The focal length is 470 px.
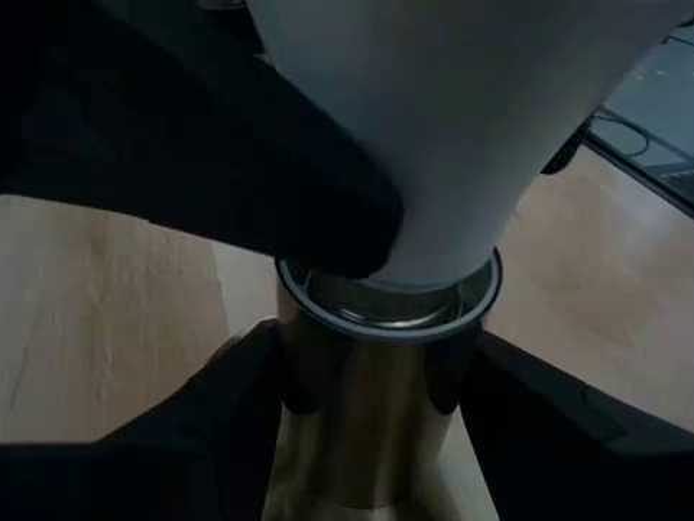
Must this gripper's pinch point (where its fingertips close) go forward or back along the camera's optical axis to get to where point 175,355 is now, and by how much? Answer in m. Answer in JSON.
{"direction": "forward", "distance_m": 0.041}

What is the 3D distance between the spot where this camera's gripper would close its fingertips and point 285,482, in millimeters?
42

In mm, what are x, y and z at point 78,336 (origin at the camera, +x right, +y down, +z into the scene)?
(-90, 25, 151)

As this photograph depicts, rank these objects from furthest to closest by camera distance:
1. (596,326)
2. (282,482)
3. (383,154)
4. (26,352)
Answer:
(596,326) → (26,352) → (282,482) → (383,154)

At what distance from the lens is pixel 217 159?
2.01 inches

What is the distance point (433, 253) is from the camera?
66mm

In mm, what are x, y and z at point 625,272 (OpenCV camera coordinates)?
(121, 5, 208)

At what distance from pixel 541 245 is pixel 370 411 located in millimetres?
160

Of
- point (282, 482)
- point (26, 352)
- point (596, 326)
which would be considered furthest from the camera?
point (596, 326)

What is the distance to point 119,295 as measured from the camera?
6.56 inches

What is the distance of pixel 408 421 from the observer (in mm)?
89

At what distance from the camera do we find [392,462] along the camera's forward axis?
0.099m

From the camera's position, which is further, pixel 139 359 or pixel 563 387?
pixel 139 359

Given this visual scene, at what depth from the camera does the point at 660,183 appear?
0.290 m

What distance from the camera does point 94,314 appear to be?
0.159m

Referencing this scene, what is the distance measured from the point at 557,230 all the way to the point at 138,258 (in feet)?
0.620

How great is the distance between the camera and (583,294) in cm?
19.4

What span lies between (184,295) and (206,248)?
0.028 meters

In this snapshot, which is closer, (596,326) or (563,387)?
(563,387)

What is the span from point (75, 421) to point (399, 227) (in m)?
0.119

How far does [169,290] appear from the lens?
172mm

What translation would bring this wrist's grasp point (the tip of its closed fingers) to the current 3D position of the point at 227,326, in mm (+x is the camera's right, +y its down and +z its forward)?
(-47, 3, 52)

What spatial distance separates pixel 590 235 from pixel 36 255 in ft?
0.795

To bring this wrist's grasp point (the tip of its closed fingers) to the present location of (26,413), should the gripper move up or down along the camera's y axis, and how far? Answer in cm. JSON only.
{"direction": "down", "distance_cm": 2.4}

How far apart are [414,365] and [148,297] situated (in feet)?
0.406

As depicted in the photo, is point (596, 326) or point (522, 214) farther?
point (522, 214)

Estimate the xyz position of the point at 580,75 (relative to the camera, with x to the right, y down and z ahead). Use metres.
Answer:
(0.023, -0.018, 0.047)
